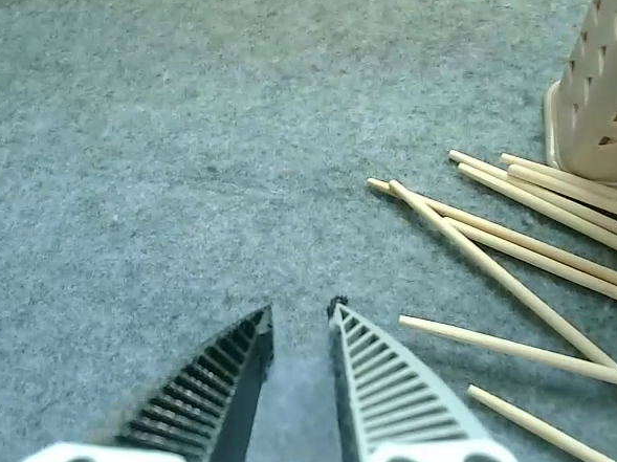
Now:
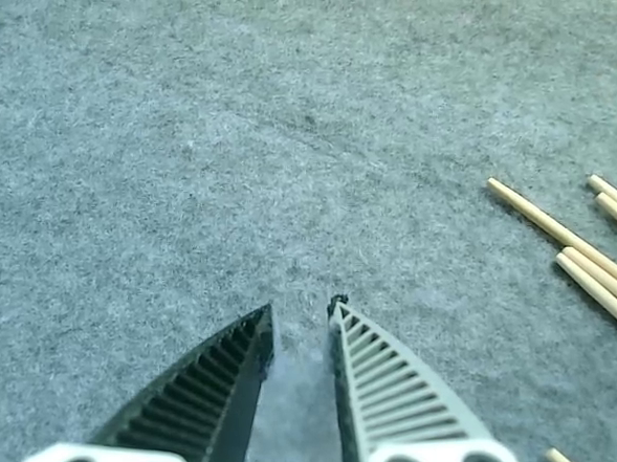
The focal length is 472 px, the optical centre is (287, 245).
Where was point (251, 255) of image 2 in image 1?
[190, 296]
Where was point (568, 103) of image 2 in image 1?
[419, 96]
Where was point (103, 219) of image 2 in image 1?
[55, 302]
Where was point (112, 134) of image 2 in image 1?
[47, 228]
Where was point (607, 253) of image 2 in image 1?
[478, 211]
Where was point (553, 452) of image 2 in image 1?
[469, 384]
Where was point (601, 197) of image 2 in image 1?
[461, 167]
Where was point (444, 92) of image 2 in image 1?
[318, 115]
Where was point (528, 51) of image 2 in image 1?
[377, 62]
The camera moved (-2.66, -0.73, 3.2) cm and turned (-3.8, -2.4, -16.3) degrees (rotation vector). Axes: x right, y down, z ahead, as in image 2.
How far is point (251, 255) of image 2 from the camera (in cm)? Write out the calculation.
Match in image 1: (190, 296)
Lens distortion: small
Corrected for the turn = (190, 296) rotated by (3.8, 2.4, 16.3) degrees = (205, 239)
Parallax in x = 205 − 251 = -46 px
Pixels from centre = 205 − 287 = -82 px
Depth = (focal length × move right − pixels from centre × move ahead) ÷ parallax = (472 × (-2.66) − (-82) × 3.2) ÷ (-46) = (-1255.52 − (-262.4)) ÷ (-46) = -993.12 ÷ (-46) = 21.6 cm
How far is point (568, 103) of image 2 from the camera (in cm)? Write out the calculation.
Match in image 1: (419, 96)
Lens distortion: small
Corrected for the turn = (419, 96) rotated by (3.8, 2.4, 16.3) degrees = (486, 107)
Parallax in x = 486 − 568 = -82 px
Pixels from centre = 486 − 287 = 199 px
Depth = (focal length × move right − pixels from centre × move ahead) ÷ parallax = (472 × (-2.66) − 199 × 3.2) ÷ (-82) = (-1255.52 − 636.8) ÷ (-82) = -1892.32 ÷ (-82) = 23.1 cm
